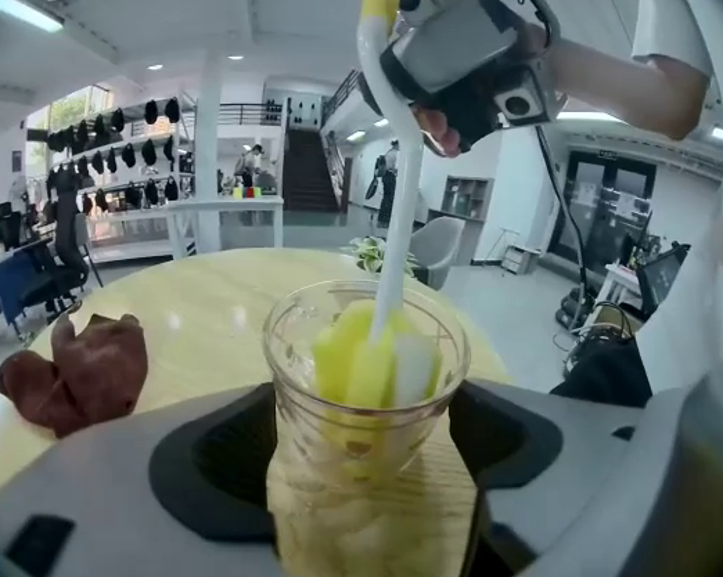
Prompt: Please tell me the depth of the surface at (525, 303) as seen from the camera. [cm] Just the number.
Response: 204.0

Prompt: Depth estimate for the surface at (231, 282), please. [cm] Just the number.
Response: 29.4

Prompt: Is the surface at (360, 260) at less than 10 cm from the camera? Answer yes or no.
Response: no

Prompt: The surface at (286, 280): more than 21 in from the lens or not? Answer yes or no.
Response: no

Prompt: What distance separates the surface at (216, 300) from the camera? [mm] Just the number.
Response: 243

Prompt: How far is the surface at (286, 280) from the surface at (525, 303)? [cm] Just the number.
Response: 264.8

